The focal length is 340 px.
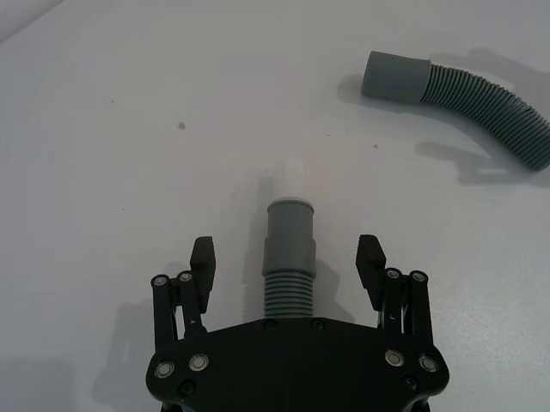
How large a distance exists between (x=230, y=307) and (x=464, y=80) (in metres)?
0.198

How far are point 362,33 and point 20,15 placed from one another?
0.270m

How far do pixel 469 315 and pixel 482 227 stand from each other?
0.053 m

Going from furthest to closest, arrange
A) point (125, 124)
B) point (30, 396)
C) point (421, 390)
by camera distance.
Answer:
point (125, 124) → point (30, 396) → point (421, 390)

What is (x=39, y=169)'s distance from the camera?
0.208m

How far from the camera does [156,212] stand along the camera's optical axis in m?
0.201

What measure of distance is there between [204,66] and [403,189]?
0.166m

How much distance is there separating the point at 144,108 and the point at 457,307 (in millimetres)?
230

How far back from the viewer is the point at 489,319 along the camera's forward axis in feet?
0.577

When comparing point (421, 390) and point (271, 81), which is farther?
point (271, 81)

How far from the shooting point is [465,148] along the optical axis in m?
0.219

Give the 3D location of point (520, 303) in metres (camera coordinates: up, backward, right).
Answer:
(-0.051, -0.179, 0.132)

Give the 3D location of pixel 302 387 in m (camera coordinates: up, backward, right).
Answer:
(-0.049, -0.091, 0.008)

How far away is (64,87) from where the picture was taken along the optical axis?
239mm

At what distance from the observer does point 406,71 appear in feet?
0.701

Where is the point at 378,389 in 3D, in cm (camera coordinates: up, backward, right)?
(-5.0, -9.2, 2.9)

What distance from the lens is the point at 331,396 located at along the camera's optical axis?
3.52 inches

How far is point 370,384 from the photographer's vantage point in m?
0.093

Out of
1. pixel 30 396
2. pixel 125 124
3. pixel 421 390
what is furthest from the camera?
pixel 125 124

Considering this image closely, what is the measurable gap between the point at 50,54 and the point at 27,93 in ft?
0.132

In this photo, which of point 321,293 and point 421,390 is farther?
point 321,293

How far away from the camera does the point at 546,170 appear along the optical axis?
213 mm

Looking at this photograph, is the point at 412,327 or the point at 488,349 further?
the point at 488,349
